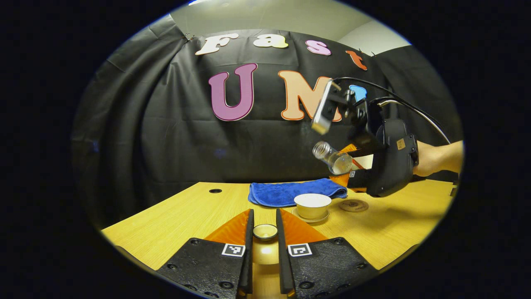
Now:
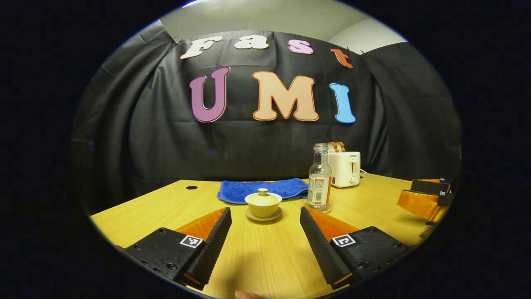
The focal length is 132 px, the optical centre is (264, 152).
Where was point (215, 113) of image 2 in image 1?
[240, 112]
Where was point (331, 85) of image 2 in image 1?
[350, 87]
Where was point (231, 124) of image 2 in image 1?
[256, 123]
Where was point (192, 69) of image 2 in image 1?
[210, 65]
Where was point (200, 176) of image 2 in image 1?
[221, 178]
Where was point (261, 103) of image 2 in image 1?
[288, 102]
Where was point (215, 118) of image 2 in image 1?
[240, 117]
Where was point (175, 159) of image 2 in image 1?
[193, 160]
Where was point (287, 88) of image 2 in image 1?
[312, 88]
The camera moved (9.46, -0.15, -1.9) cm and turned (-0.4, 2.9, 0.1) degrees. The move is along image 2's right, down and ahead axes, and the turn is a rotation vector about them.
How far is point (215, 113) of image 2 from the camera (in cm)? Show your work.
Same point in image 1: (240, 112)
Lens distortion: too large to triangulate
Estimated depth ≈ 56.3 cm
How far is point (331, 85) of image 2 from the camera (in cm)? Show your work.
Same point in image 1: (350, 87)
Lens distortion: too large to triangulate
Estimated depth ≈ 64.5 cm
